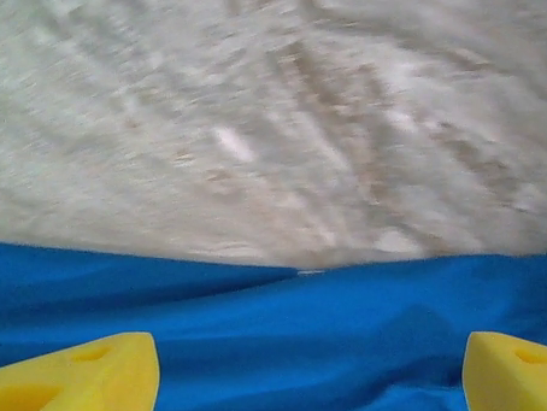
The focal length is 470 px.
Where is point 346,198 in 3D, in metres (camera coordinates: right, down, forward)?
(0.055, -0.006, 0.351)

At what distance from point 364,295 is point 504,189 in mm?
197

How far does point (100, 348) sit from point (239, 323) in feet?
0.719

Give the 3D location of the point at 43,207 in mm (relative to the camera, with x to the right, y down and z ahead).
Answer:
(-122, 1, 260)

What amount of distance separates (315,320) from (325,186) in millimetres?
94

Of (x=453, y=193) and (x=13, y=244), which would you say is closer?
(x=13, y=244)

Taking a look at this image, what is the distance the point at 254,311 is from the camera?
305 mm

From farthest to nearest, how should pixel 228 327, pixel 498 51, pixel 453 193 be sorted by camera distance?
pixel 498 51 > pixel 453 193 > pixel 228 327

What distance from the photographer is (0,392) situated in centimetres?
7.4

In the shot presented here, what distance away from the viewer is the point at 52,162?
0.263 meters

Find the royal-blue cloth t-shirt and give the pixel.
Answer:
[310, 332]

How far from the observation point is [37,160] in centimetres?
26.0

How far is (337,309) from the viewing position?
33.2cm

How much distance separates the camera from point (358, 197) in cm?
35.6

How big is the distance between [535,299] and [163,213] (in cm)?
34.7

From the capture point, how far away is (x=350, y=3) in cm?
37.1

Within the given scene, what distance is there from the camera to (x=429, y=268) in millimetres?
371

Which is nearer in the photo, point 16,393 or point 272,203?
point 16,393
